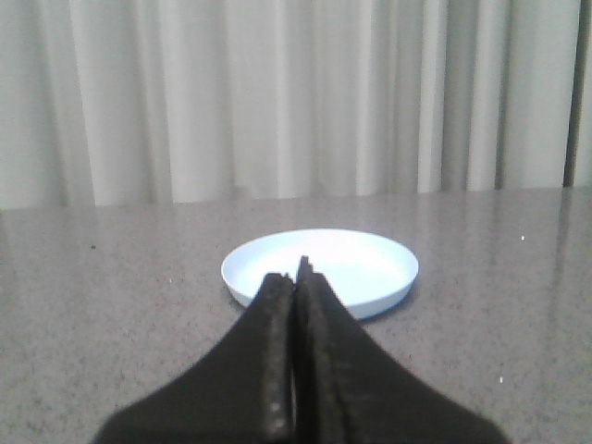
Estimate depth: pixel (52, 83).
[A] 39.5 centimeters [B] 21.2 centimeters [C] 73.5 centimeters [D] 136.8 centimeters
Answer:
[C]
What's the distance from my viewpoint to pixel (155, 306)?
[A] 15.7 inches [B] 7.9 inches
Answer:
[A]
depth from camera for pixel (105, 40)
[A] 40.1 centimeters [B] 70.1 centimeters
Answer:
[B]
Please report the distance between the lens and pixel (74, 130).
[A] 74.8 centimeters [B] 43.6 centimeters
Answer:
[A]
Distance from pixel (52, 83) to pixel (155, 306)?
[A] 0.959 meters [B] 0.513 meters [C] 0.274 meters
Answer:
[B]
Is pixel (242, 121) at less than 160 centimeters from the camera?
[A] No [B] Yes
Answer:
[B]
